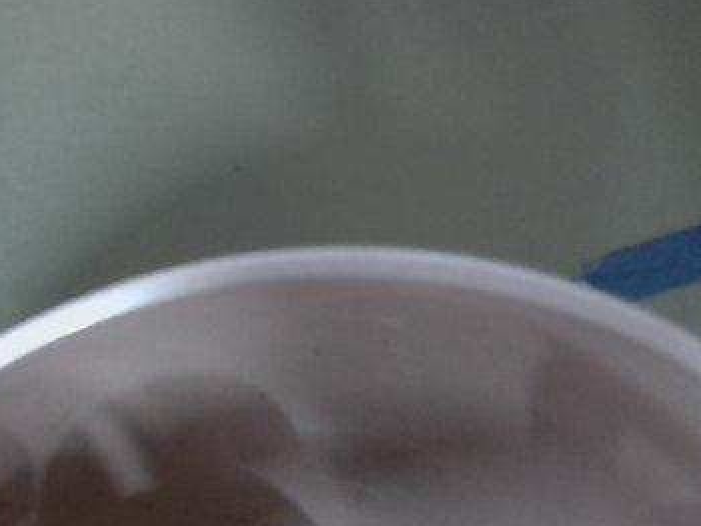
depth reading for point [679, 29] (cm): 17.0
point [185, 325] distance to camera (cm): 15.6
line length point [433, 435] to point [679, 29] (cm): 8.3
